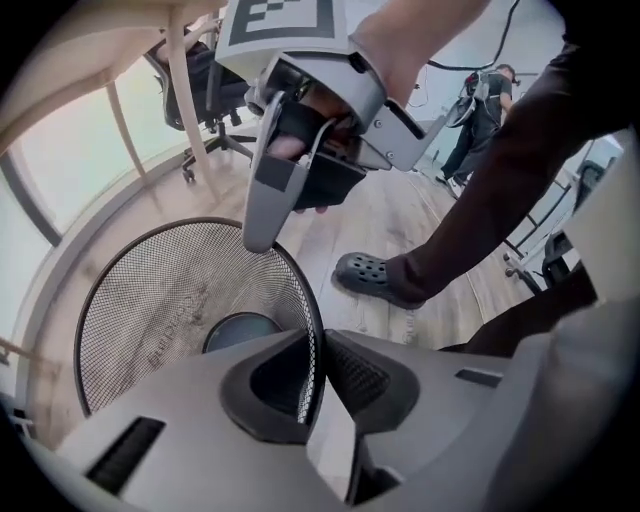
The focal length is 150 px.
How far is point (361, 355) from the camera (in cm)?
6.6
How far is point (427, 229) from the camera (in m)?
0.67
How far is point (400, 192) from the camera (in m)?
0.87
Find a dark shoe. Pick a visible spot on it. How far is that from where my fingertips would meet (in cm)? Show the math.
Where the fingertips would meet: pixel (327, 324), depth ~ 11.0 cm
Dark shoe: pixel (375, 279), depth ~ 36.0 cm
Forward = object depth - fingertip depth = 36.0 - 11.0 = 25.0 cm
Right of the fingertips ~ 13.9 cm
Down from the fingertips ~ 0.7 cm
Distance = sqrt(forward**2 + right**2 + down**2) = sqrt(25.0**2 + 13.9**2 + 0.7**2) = 28.6 cm
